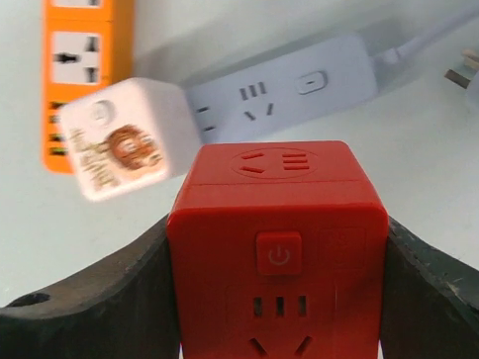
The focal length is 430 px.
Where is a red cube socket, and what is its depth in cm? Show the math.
Position in the image: (279, 219)
Edges: (172, 264), (383, 256)
Size in pixels = sqrt((383 - 172)^2 + (264 - 256)^2) = 211 px
Real size ≈ 5.6 cm
Depth = focal length * real size / size in pixels = 430 * 5.6 / 211 = 11.4 cm
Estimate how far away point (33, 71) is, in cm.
32.0
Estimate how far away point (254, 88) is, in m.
0.269
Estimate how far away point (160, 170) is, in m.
0.223
